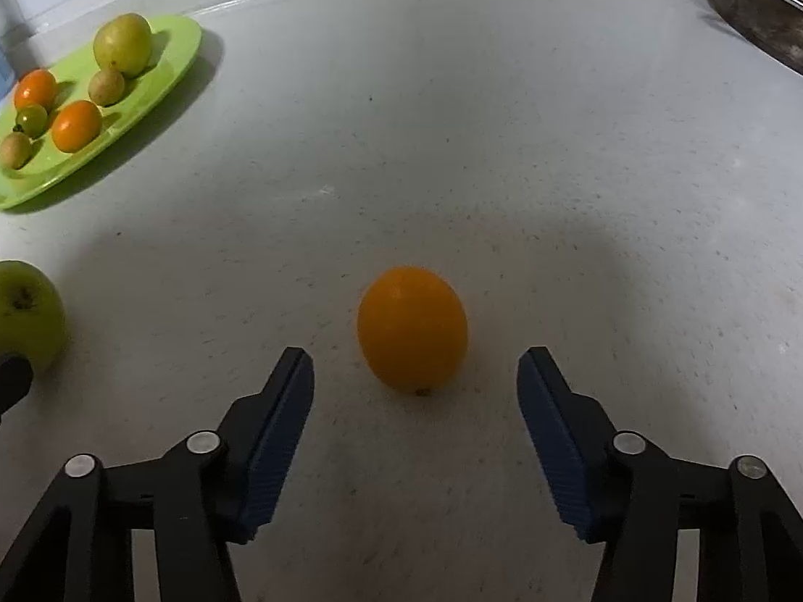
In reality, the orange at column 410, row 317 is three centimetres wide.
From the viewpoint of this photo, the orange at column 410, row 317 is twelve centimetres away.
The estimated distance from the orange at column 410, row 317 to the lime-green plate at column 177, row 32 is thirty-one centimetres.
